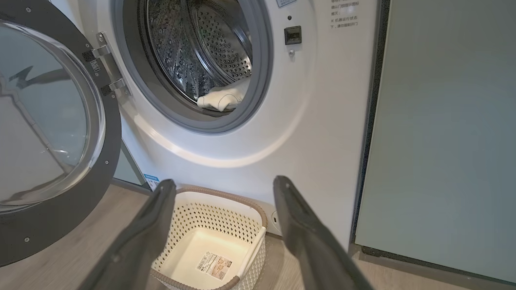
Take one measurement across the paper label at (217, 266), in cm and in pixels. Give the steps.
Real span ≈ 7.1 cm
Edge pixels: (201, 258), (227, 271)
Span in pixels = √((227 - 201)² + (271 - 258)²) = 29 px
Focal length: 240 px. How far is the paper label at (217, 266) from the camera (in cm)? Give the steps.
Distance from the camera = focal length · real span / span in pixels = 240 · 7.1 / 29 = 58.8 cm
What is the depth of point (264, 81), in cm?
35.4
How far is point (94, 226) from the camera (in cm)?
79.9
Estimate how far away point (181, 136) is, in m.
0.535
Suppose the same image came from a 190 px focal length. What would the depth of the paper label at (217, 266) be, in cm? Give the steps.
Distance from the camera = focal length · real span / span in pixels = 190 · 7.1 / 29 = 46.5 cm
